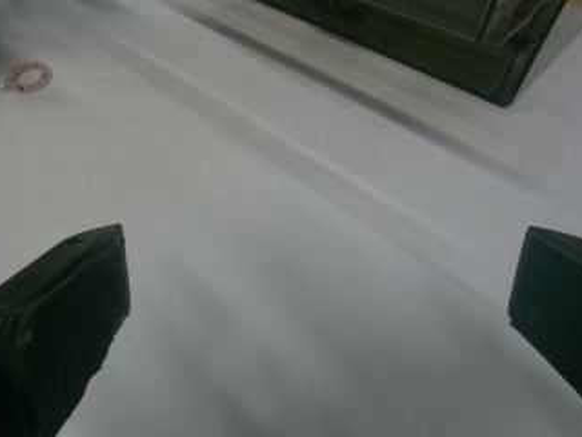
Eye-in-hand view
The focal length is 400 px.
Operator: Depth comparison between the spot at pixel (113,146) and the spot at pixel (122,354): which is farther?
Robot: spot at pixel (113,146)
Operator: Estimate the camera's range to the spot at pixel (140,239). Use inches.
Robot: 6.4
Operator: The spot at pixel (355,157) vs the spot at pixel (330,30), which is nearer the lens?
Robot: spot at pixel (355,157)
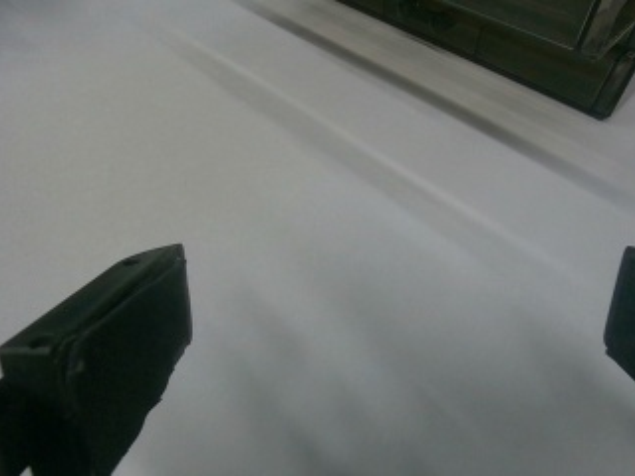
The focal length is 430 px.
Operator: Depth comparison between the spot at pixel (181,84) and the spot at pixel (187,147): which is farther?
Robot: spot at pixel (181,84)
Operator: Estimate the camera's range to the spot at pixel (598,123). Use inches.
Robot: 8.2
Operator: The spot at pixel (122,256) vs the spot at pixel (413,125), which is nearer the lens?
Robot: spot at pixel (122,256)
